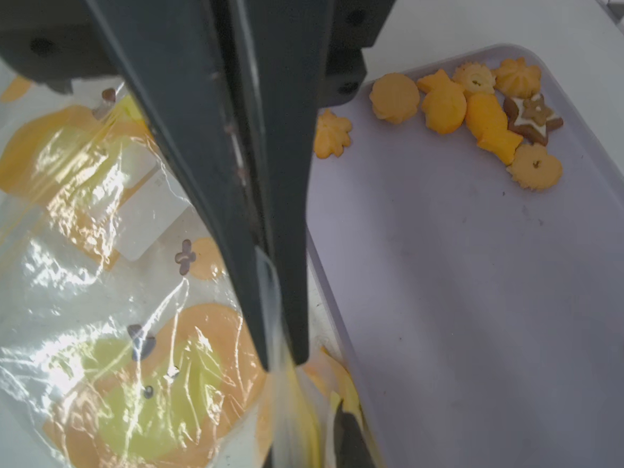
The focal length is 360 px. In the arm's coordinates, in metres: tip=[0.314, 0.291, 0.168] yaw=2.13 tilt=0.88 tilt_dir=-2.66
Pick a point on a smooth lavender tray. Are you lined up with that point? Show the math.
Smooth lavender tray: pixel (531, 346)
Spot straight below the gripper: (279, 434)
Error right in the picture ≈ 0.199 m
Error up in the picture ≈ 0.042 m
Picture right, in the arm's axes = (cos(yaw), sin(yaw)) = (cos(2.13), sin(2.13)) = (-0.531, 0.848)
Picture up, in the arm's axes = (-sin(yaw), cos(yaw)) = (-0.848, -0.531)
Move = error right × picture right + error up × picture up = 0.199 × (-0.531, 0.848) + 0.042 × (-0.848, -0.531) = (-0.141, 0.146) m
New position = tip + move = (0.314, 0.291) + (-0.141, 0.146) = (0.173, 0.437) m
Distance to move = √((-0.141)² + 0.146²) = 0.203 m
Lined up (within 0.02 m)? 0.203 ≥ 0.02, so no
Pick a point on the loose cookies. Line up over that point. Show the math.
Loose cookies: pixel (476, 118)
Spot straight below the gripper: (279, 434)
Error right in the picture ≈ 0.185 m
Error up in the picture ≈ 0.220 m
Picture right, in the arm's axes = (cos(yaw), sin(yaw)) = (cos(2.13), sin(2.13)) = (-0.531, 0.848)
Picture up, in the arm's axes = (-sin(yaw), cos(yaw)) = (-0.848, -0.531)
Move = error right × picture right + error up × picture up = 0.185 × (-0.531, 0.848) + 0.220 × (-0.848, -0.531) = (-0.285, 0.040) m
New position = tip + move = (0.314, 0.291) + (-0.285, 0.040) = (0.029, 0.331) m
Distance to move = √((-0.285)² + 0.040²) = 0.288 m
Lined up before moving (within 0.02 m)? 0.288 ≥ 0.02, so no
